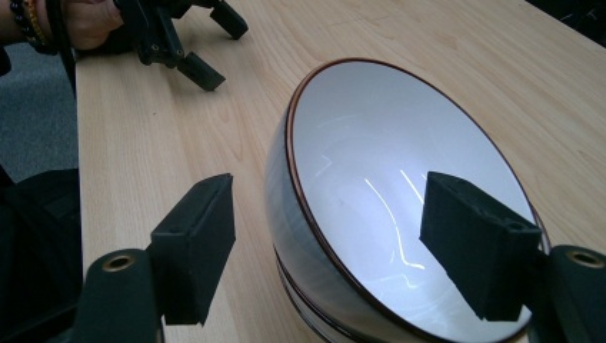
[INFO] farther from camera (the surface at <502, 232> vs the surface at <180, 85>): surface at <180, 85>
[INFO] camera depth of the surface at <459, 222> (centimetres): 8.1
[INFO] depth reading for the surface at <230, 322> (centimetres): 19.1
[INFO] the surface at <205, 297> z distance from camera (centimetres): 7.4
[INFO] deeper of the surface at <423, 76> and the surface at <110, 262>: surface at <423, 76>
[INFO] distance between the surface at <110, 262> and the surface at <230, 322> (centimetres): 14.8
